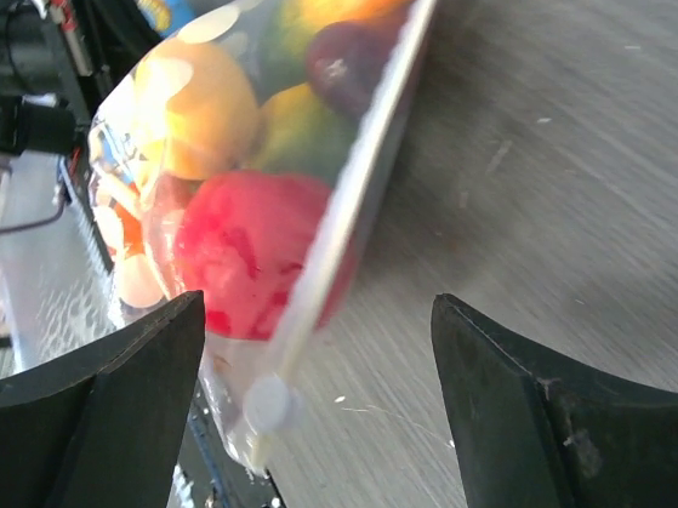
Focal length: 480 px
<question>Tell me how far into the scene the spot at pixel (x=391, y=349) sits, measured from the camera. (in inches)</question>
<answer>10.7in.</answer>
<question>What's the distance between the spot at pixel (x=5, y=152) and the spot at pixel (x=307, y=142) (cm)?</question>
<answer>49.3cm.</answer>
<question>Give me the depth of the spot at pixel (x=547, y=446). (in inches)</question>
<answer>3.0in.</answer>
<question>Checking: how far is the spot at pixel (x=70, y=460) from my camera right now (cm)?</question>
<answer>7.1cm.</answer>
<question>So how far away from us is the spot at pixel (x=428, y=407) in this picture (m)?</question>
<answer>0.255m.</answer>
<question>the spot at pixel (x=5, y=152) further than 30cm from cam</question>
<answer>Yes.</answer>
